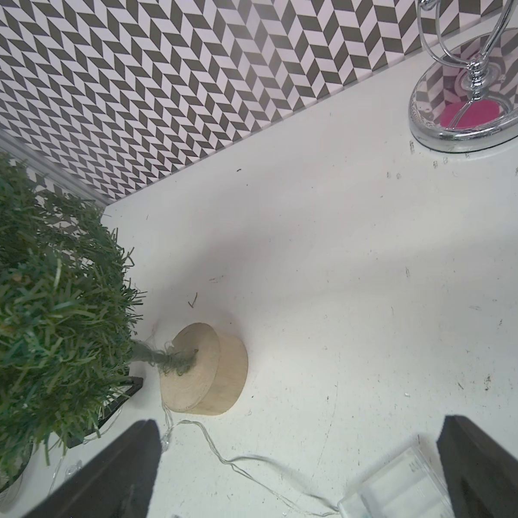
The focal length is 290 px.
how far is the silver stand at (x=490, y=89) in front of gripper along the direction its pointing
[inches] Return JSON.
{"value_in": 11.1}
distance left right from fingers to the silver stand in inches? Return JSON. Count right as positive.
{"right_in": 8.5}
